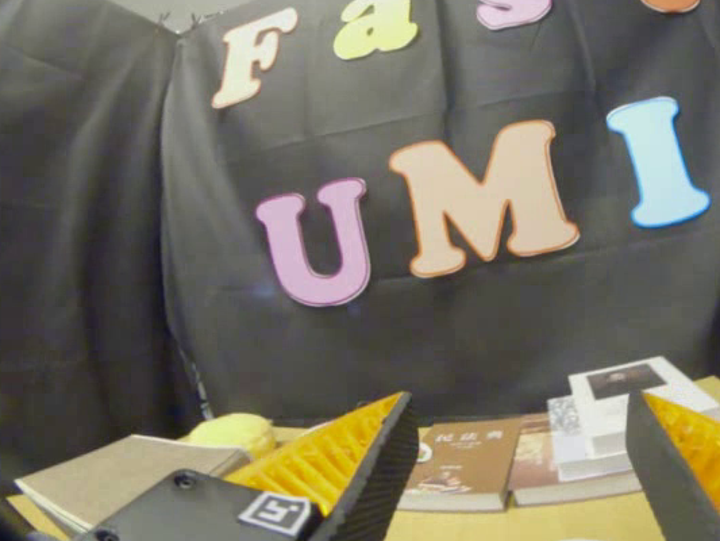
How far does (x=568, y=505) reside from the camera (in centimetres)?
43.2

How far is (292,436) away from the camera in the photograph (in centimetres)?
89.6

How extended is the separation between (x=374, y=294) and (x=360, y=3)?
875 millimetres

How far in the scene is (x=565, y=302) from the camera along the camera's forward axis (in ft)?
2.786

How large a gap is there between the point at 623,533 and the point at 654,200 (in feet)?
2.366

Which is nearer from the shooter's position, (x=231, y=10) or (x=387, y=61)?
(x=387, y=61)

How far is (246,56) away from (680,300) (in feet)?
4.448

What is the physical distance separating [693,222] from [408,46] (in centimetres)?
82.1

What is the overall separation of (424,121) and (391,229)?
0.291 metres

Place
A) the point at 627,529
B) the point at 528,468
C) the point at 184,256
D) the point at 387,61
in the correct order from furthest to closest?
1. the point at 184,256
2. the point at 387,61
3. the point at 528,468
4. the point at 627,529

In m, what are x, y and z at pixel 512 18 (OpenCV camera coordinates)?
(0.309, -0.684, 0.844)

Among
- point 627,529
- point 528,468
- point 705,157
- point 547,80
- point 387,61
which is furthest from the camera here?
point 387,61

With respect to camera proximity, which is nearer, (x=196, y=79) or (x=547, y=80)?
(x=547, y=80)

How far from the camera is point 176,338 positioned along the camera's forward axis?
3.925 ft

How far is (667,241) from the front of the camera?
0.729 m

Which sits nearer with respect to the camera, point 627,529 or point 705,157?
point 627,529

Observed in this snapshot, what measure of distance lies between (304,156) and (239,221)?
0.853 feet

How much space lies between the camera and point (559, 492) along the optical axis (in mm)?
441

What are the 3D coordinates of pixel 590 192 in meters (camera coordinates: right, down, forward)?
(0.468, -0.183, 0.806)

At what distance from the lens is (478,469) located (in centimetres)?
53.3

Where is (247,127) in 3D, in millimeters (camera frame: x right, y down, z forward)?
(-335, -422, 1148)

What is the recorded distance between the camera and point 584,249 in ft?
2.695

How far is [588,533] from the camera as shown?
36.6 cm
